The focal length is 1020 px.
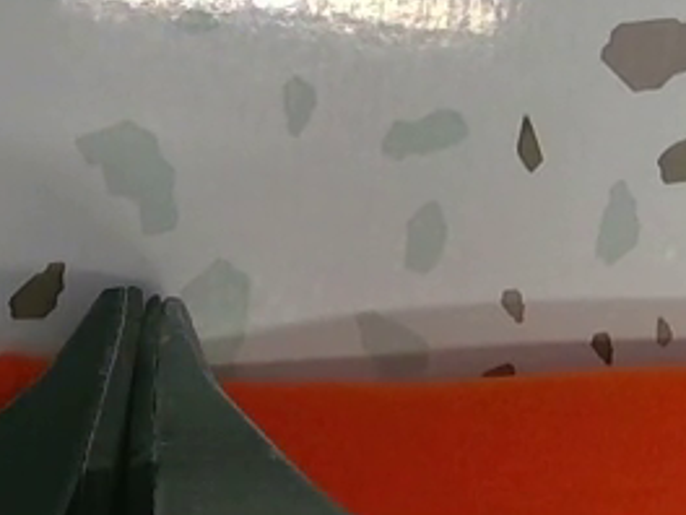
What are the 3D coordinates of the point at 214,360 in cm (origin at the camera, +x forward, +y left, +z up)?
(15.8, 2.0, -1.6)

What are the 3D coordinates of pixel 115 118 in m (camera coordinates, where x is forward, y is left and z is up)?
(0.143, 0.033, 0.020)

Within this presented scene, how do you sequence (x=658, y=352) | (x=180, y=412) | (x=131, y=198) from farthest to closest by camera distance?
(x=658, y=352) → (x=131, y=198) → (x=180, y=412)

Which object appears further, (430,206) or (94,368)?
(430,206)

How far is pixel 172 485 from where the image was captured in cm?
8.1

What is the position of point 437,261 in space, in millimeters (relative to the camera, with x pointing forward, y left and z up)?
(167, -15, 0)

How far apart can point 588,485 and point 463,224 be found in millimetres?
42

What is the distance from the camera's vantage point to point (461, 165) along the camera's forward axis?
0.164 metres

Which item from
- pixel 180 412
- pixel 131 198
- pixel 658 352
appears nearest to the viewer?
pixel 180 412

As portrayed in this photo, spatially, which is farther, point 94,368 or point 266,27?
point 266,27

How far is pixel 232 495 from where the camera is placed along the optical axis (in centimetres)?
7.9

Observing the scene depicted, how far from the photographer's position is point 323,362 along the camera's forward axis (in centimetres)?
16.5

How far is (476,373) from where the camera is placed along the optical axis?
17.5 centimetres

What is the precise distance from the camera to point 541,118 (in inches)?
6.57

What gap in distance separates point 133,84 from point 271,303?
0.132 ft

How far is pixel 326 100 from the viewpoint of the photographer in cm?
15.3

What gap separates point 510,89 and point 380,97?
22mm

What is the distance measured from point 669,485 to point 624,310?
3.3 centimetres

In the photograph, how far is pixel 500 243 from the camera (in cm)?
17.0

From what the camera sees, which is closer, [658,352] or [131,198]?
[131,198]

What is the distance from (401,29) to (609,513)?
76mm

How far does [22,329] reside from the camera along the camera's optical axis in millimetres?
146

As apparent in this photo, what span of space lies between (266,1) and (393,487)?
0.071m
